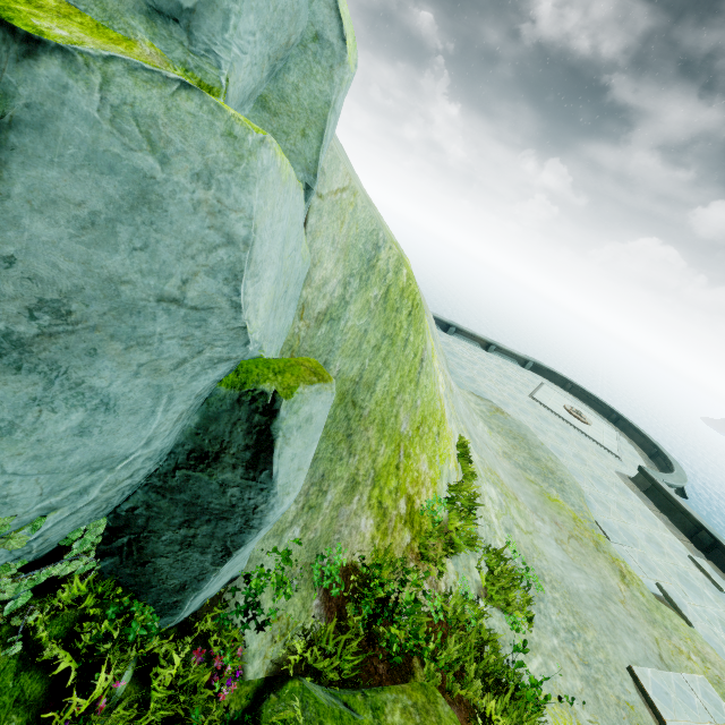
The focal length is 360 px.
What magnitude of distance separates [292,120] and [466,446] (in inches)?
251

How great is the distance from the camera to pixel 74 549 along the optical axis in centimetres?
312

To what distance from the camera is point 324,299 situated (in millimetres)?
4648

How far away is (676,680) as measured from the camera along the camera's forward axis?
7.34 meters

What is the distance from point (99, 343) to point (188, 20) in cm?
189

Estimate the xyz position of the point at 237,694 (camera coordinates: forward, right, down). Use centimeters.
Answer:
(369, -128, 339)

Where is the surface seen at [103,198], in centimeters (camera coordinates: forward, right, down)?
(171, -122, -77)

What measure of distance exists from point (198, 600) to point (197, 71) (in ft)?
14.8

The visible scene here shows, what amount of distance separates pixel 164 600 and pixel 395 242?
5354 mm

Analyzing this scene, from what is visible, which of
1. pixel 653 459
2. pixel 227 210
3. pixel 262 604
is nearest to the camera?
pixel 227 210

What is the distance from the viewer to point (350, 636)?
4.29 meters

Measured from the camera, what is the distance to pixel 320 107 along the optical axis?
3.25 metres

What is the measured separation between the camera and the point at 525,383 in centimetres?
2466

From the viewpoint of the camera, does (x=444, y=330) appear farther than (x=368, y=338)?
Yes

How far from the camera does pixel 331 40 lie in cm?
316

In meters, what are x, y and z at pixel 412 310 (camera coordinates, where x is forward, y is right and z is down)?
(5.36, 0.75, -0.76)

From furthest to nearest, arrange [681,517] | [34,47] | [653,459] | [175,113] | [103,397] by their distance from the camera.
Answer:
[653,459] > [681,517] > [103,397] > [175,113] > [34,47]

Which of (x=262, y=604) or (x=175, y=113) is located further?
(x=262, y=604)

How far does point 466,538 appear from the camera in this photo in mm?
6230

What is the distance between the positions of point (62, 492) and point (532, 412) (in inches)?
828

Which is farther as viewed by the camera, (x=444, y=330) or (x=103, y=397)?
(x=444, y=330)

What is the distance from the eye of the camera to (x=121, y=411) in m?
2.42

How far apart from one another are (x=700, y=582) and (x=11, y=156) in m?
19.4
